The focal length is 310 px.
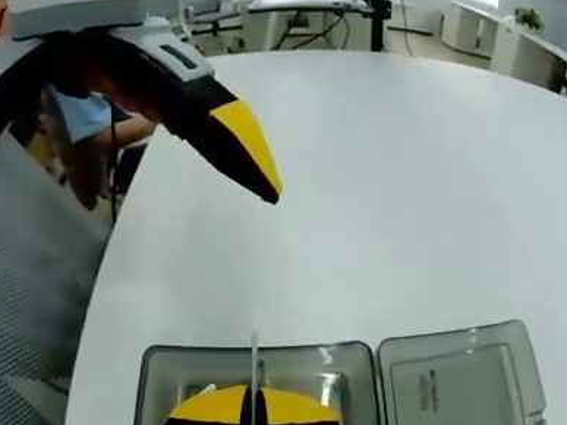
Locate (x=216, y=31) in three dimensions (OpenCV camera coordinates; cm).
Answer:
(-76.6, -228.3, 333.1)

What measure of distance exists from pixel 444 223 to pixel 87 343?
0.31 m

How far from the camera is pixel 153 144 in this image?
0.36 m

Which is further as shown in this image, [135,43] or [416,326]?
[416,326]

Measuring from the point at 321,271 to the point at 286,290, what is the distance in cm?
3.0

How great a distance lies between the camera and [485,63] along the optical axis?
3.28 meters

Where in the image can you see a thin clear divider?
[254,364]

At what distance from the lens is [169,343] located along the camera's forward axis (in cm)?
18.2

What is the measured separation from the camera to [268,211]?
265 mm

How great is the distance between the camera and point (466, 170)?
0.31 metres

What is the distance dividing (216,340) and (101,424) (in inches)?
3.89

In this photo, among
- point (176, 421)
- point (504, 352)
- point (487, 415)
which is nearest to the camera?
point (176, 421)

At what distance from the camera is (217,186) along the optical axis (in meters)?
0.29

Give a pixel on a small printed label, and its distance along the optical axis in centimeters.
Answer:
[427, 397], 13.0 centimeters

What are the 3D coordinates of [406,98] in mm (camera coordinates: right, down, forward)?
(192, -179, 433)

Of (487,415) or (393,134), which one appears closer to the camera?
(487,415)

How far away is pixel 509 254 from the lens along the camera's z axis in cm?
22.7

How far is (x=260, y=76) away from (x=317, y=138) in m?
0.22

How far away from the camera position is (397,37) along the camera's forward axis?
3647 millimetres
